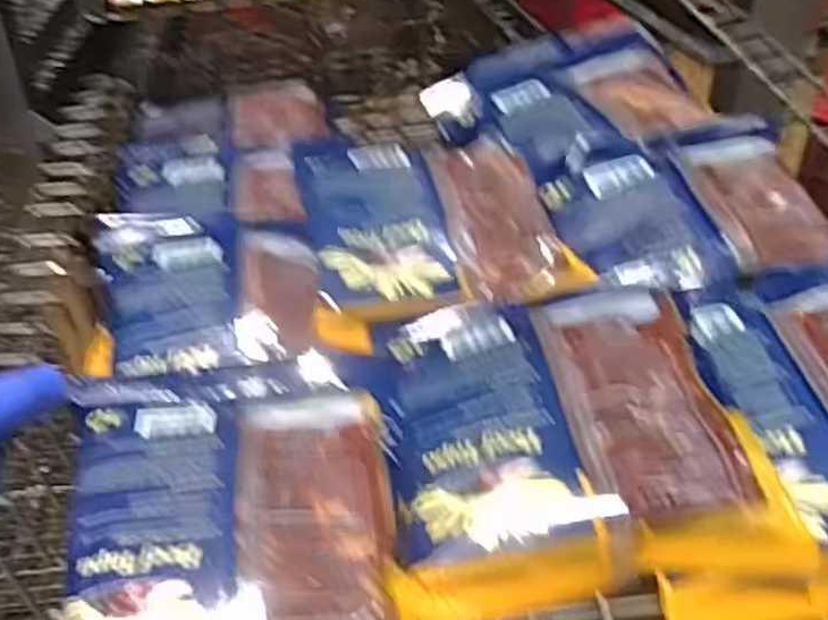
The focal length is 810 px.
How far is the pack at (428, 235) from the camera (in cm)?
43.1
